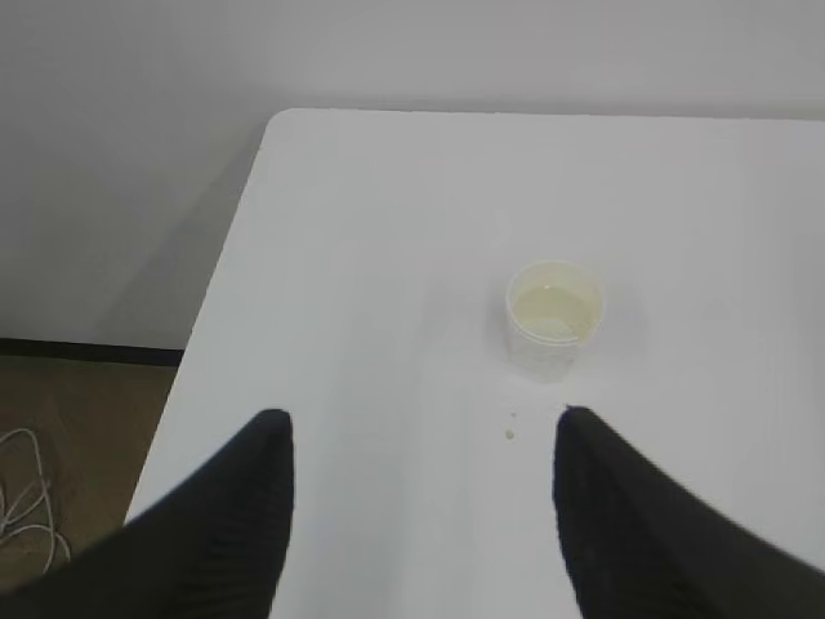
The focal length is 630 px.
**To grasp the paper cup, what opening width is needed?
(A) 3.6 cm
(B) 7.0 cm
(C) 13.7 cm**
(B)

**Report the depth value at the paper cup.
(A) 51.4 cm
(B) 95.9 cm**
(A)

